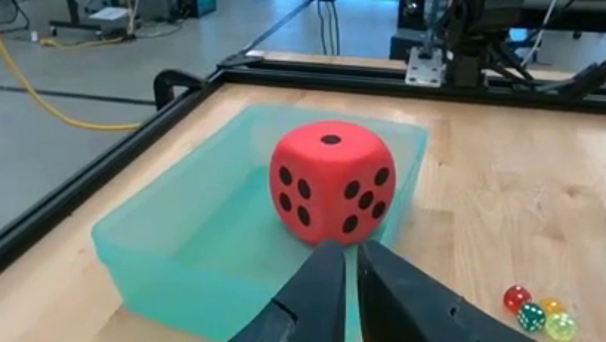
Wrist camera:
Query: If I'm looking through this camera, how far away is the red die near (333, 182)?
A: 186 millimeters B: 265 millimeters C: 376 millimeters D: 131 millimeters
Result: C
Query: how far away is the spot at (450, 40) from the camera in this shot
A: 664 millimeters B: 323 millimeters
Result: A
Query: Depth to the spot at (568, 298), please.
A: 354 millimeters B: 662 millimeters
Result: A
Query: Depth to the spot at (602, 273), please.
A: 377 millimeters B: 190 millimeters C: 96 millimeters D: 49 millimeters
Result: A
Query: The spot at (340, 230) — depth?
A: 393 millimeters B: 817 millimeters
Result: A
